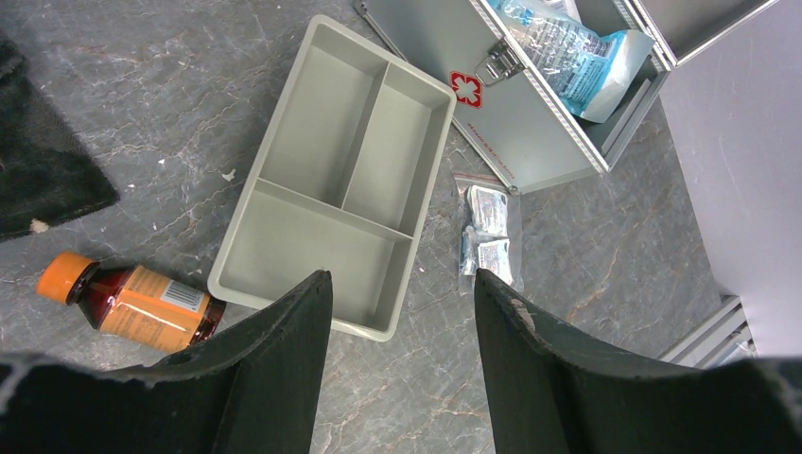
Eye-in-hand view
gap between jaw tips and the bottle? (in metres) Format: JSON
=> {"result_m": 0.187}
